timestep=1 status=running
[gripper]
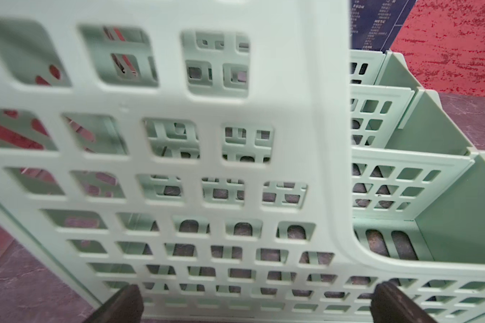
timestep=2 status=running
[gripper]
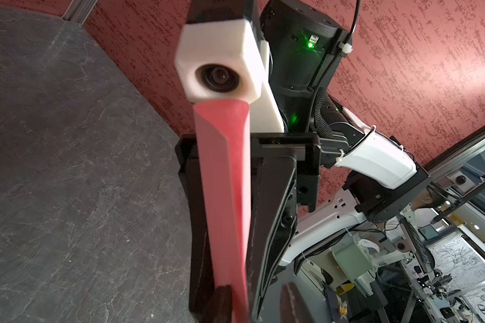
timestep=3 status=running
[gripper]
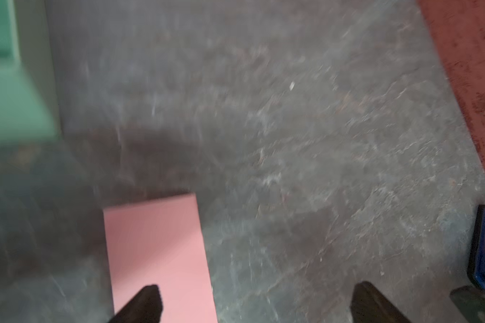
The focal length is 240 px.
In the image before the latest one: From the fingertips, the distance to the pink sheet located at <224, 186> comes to 1.7 in.
